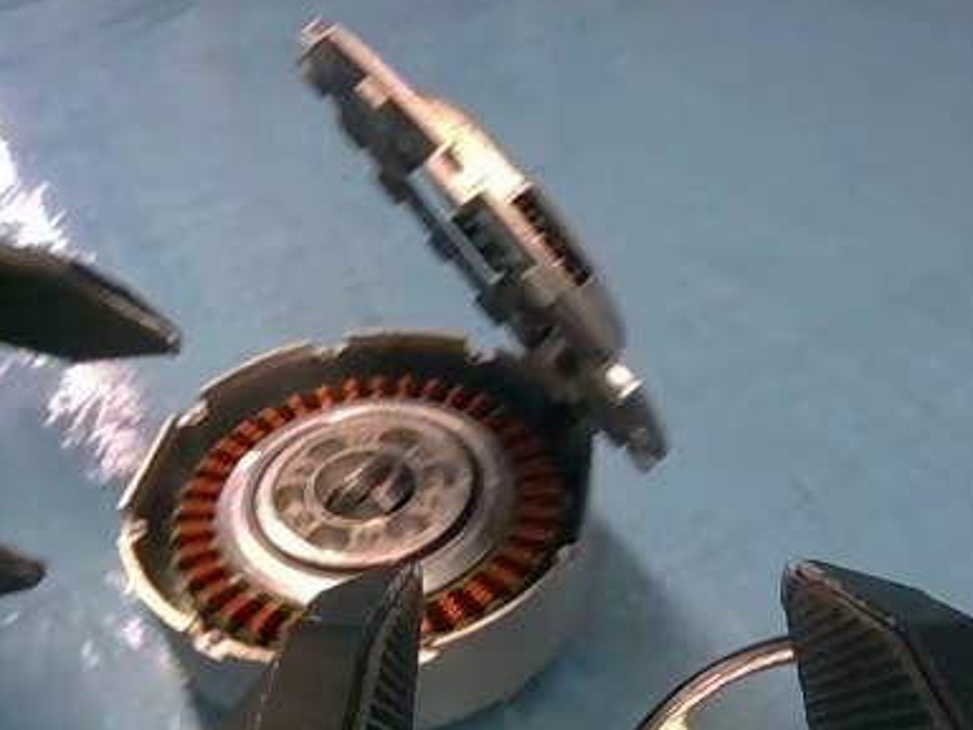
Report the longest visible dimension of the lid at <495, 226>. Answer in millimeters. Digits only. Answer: 91
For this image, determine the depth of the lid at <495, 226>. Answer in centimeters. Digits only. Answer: 16.7
